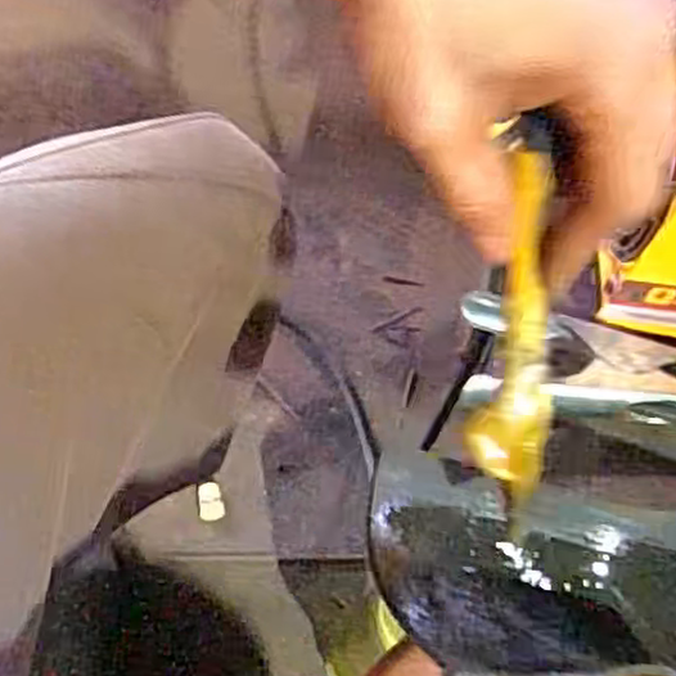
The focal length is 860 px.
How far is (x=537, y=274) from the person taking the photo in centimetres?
27.9

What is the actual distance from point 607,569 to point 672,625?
0.121 ft

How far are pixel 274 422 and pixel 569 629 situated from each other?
1.427ft

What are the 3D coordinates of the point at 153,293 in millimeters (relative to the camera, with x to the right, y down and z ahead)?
(-103, -24, 474)

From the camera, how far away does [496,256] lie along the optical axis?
0.916 ft

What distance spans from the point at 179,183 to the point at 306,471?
0.33 meters

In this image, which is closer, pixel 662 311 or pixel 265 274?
pixel 662 311

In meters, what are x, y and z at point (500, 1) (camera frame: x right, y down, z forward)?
(0.039, -0.082, 0.220)

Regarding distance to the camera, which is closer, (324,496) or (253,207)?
(253,207)

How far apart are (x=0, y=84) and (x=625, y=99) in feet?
2.99

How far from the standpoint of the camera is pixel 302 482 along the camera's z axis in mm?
731

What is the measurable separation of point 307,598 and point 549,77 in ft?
1.78

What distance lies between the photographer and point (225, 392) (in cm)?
52.9

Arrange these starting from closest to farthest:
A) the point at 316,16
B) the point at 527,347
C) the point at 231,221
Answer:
the point at 527,347 → the point at 231,221 → the point at 316,16

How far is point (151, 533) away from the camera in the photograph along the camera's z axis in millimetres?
697

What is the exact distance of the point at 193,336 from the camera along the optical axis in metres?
0.50

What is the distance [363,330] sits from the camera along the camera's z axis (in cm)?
81.9

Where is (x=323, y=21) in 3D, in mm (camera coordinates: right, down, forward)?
(-18, -341, 955)

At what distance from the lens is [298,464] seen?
741mm

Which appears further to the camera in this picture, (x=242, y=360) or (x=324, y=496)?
(x=324, y=496)

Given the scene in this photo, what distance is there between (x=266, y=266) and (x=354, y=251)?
344mm

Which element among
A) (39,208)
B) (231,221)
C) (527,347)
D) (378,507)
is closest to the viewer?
(527,347)

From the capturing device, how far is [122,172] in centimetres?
46.9
